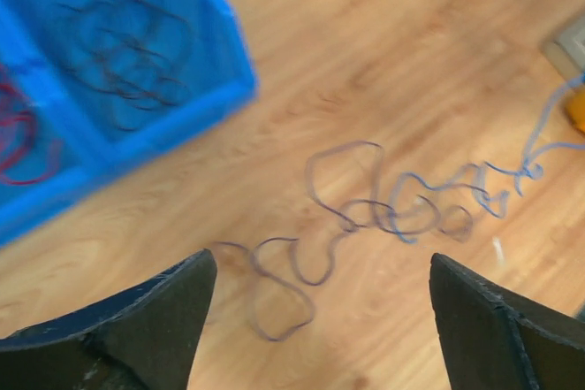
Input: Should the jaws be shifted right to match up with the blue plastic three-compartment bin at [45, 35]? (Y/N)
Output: N.
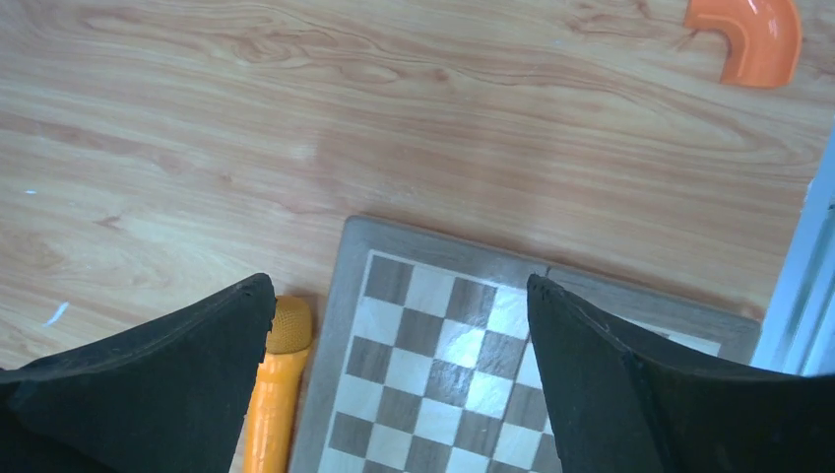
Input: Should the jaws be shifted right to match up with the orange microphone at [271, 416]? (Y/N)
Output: N.
